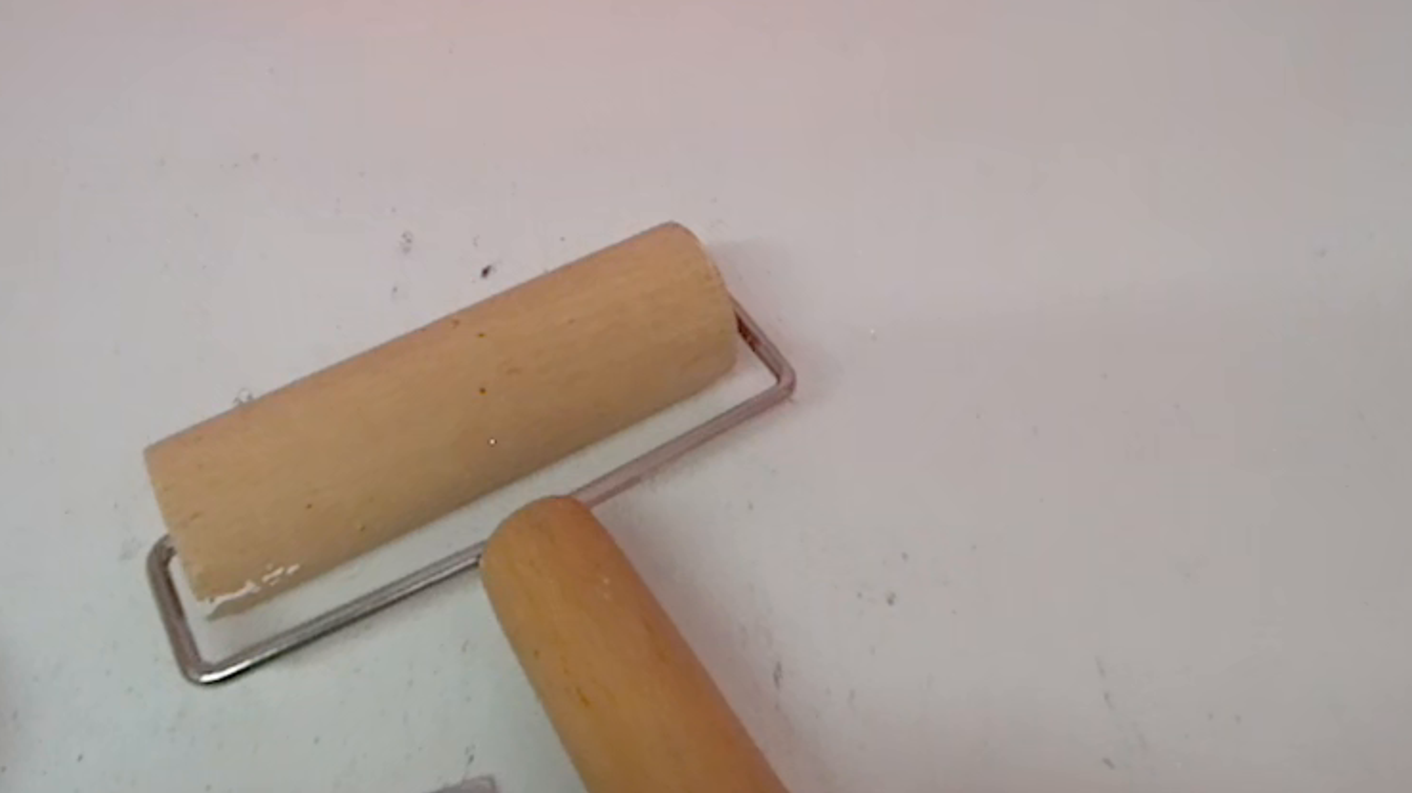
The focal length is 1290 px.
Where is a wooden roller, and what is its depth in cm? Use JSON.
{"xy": [434, 417], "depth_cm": 22.9}
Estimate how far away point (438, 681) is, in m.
0.22
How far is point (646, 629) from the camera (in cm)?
19.7
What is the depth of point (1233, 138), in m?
0.32
